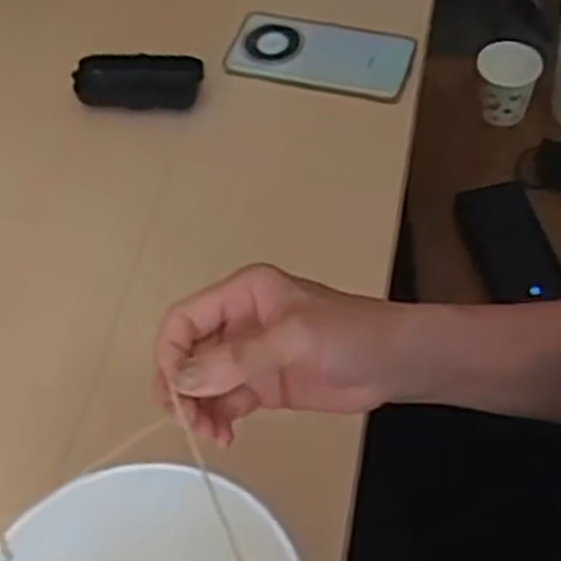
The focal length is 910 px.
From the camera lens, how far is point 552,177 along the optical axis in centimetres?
101.7

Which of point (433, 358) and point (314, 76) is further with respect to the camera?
point (314, 76)

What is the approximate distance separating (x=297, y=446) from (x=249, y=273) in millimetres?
214

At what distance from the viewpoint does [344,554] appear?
59.3 cm

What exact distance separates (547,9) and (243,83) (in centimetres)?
121.0

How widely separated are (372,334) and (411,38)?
0.463 metres

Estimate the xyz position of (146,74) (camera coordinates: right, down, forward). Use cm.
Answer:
(-12.0, -18.6, 83.1)

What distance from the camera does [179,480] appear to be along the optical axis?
0.483 meters

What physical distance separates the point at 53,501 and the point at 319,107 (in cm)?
50.2

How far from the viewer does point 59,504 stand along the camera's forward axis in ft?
1.537

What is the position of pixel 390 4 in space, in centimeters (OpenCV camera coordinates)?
(10.7, -26.8, 87.9)

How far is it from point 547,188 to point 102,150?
0.490m

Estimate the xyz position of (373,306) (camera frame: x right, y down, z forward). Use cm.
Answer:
(5.0, 1.4, 48.5)

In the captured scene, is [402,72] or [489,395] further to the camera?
[402,72]

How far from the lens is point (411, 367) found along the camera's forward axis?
47.8 centimetres

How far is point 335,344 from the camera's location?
45.7 cm

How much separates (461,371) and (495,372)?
0.020 m

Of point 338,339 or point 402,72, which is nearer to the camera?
point 338,339

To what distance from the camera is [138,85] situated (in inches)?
32.66

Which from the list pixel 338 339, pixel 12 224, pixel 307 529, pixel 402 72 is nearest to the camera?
pixel 338 339

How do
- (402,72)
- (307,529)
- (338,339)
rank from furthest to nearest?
(402,72)
(307,529)
(338,339)

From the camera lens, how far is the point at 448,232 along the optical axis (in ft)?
3.179

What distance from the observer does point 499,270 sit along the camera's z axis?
90.7cm
